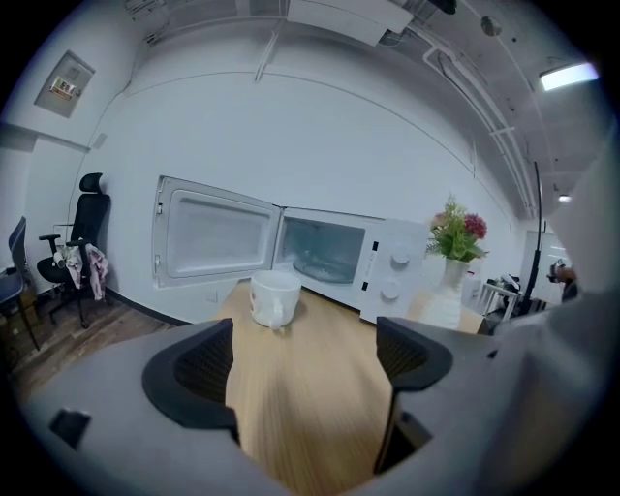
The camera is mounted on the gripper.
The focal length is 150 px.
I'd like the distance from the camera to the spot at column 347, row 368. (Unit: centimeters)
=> 18.9
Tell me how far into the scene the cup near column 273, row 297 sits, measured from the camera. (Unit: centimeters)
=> 24.1
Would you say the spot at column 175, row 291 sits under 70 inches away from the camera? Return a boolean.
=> true
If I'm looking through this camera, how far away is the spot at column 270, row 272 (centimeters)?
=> 32.0
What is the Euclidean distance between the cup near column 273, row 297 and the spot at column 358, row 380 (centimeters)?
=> 18.9
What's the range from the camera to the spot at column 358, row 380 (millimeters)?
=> 167
